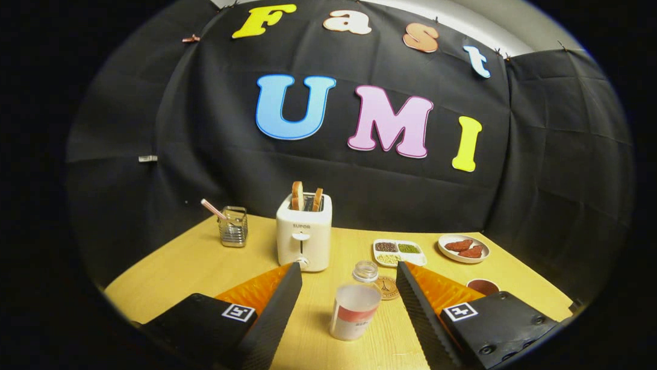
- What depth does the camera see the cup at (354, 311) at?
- roughly 18.4 cm
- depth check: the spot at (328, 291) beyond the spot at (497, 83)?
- no
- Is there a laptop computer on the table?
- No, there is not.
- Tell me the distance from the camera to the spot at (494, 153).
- roughly 78.1 cm
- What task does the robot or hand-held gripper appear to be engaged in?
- The gripper appears to be approaching a cup on the table, possibly in order to grasp it.
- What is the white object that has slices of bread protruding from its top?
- It is a toaster.
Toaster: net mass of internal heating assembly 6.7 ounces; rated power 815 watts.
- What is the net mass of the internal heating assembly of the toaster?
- The net mass of the toaster's internal heating assembly is 6.7 ounces.
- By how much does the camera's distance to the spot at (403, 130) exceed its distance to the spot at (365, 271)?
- roughly 53.0 cm
